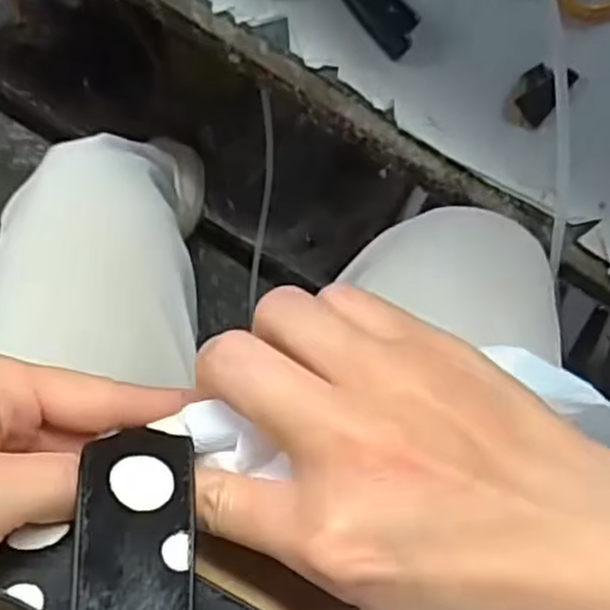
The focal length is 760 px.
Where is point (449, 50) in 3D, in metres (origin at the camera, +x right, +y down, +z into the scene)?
(0.095, -0.166, 0.532)

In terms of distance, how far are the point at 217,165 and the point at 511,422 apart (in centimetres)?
74.4

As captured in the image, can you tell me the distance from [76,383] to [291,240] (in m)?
0.682

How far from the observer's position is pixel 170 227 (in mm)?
471

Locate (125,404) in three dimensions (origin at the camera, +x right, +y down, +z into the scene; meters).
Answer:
(-0.056, 0.031, 0.233)

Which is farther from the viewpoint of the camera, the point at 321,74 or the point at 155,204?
the point at 321,74

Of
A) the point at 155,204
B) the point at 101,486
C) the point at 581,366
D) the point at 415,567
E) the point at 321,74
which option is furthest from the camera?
the point at 581,366

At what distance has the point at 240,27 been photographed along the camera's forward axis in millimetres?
523

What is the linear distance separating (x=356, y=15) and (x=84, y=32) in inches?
15.80

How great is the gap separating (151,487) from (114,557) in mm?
22

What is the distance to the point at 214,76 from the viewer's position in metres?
0.866

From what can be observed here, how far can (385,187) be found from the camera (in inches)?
35.54

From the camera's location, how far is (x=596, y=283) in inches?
20.40

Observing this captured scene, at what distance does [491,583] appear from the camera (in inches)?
7.02

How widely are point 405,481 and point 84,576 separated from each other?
0.283ft

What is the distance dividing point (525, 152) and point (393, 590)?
411 mm

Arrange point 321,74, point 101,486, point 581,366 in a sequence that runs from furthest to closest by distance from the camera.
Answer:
point 581,366
point 321,74
point 101,486

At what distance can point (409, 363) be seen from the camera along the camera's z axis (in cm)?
20.3

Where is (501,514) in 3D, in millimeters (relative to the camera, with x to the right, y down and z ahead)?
(47, 51, 180)

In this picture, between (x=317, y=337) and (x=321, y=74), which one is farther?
(x=321, y=74)

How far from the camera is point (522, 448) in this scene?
191mm

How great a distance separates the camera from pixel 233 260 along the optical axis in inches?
38.36

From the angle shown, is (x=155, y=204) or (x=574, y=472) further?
(x=155, y=204)
